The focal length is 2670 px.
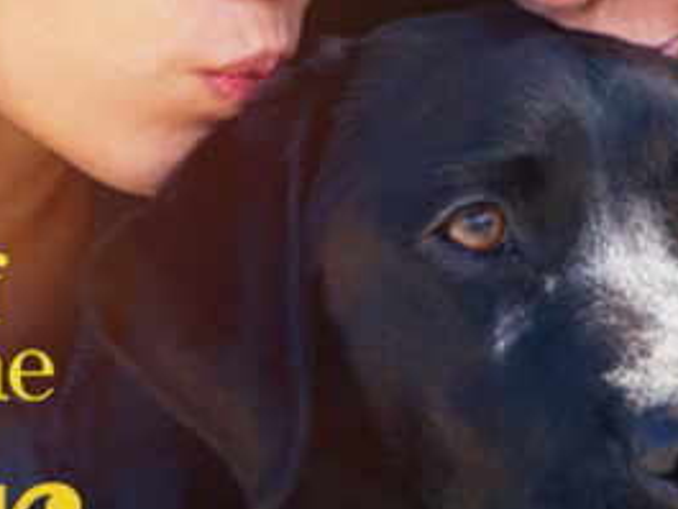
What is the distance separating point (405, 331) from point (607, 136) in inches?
9.0

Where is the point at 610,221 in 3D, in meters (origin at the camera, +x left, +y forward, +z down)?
(-0.22, 2.16, -0.03)

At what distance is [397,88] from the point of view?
2275mm

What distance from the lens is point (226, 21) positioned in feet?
7.63

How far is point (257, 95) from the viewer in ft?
7.64

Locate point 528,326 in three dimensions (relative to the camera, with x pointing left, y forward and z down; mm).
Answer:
(-148, 2090, 56)

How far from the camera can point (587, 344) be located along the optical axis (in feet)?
6.68

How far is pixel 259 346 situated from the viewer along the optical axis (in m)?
2.23

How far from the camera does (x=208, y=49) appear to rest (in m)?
2.32

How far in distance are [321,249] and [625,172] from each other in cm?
27

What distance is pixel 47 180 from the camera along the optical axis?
2.57 meters

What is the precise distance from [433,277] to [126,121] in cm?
35

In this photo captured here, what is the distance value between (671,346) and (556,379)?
0.30 ft

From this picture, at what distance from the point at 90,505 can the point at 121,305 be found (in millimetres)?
186

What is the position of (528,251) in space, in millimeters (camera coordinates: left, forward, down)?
(-152, 2151, -2)

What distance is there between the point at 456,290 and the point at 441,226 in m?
0.06

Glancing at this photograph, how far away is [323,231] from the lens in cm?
226

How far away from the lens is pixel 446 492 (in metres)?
2.18
